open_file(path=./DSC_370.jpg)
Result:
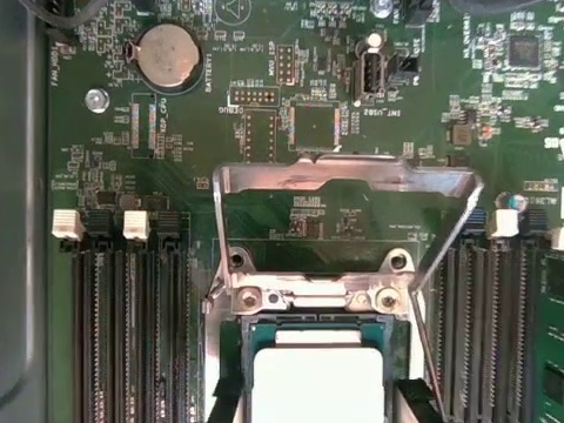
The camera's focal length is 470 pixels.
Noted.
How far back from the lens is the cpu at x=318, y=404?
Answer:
15.1 cm
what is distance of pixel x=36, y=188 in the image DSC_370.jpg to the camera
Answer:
15.4 cm
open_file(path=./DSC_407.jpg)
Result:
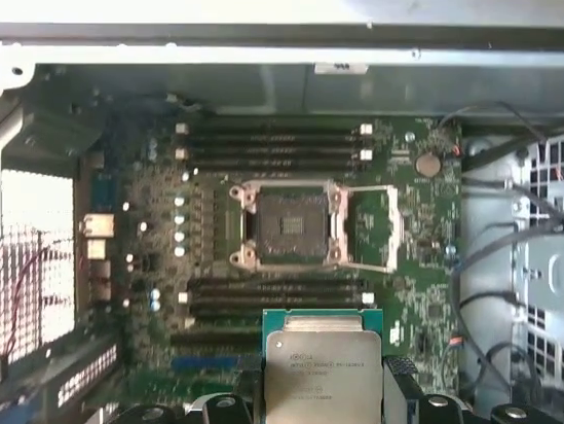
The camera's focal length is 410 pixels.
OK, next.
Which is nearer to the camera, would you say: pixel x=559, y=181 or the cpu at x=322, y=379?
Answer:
The cpu at x=322, y=379
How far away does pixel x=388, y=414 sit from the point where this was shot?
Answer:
13.6 cm
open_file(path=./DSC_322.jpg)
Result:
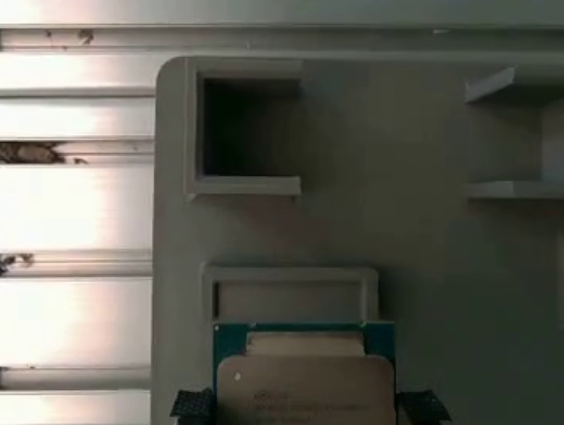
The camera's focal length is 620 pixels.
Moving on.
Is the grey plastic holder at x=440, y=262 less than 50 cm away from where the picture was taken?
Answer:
Yes
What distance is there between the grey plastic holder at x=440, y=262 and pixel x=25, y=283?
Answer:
14.5 cm
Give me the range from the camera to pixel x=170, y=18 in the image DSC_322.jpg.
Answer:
21.6 cm
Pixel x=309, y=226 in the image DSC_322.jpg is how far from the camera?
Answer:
21.4 cm
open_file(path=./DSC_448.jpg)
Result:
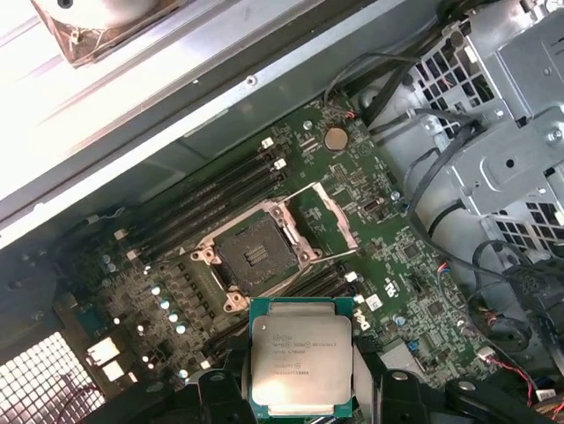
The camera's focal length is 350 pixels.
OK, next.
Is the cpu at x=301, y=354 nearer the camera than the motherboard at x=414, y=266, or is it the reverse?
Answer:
The cpu
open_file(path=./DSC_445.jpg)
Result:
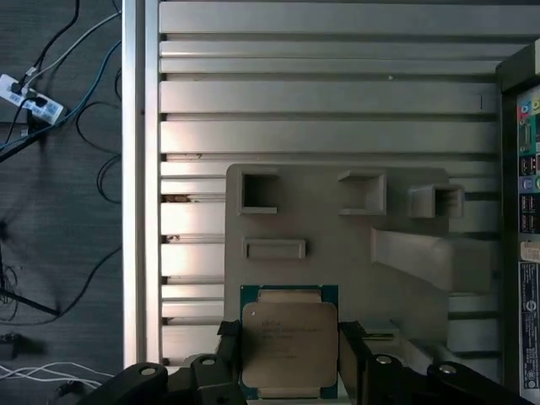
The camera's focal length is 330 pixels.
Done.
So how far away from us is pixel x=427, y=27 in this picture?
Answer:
33.2 cm
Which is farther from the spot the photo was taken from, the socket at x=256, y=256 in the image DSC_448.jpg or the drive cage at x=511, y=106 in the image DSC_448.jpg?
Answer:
The socket
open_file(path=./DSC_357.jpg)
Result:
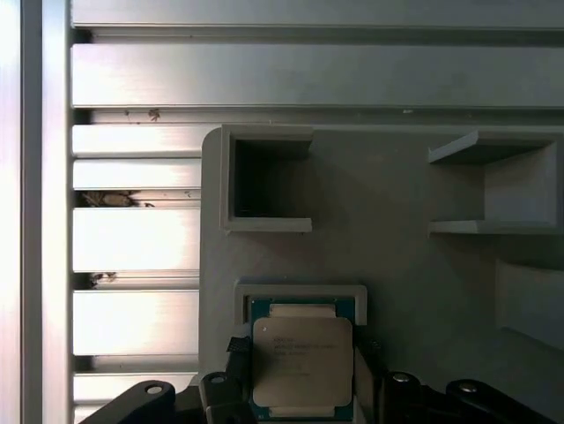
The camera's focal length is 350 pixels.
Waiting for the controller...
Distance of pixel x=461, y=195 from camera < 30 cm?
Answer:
Yes
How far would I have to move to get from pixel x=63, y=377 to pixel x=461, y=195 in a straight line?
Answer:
21.0 cm
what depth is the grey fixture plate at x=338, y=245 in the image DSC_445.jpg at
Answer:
32.0 cm
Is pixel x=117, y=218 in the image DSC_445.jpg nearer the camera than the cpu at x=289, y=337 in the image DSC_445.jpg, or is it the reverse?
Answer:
The cpu at x=289, y=337 in the image DSC_445.jpg
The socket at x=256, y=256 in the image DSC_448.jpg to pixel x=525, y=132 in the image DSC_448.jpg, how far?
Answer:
22.5 cm
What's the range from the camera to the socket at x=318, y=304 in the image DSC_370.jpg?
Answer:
15.6 cm
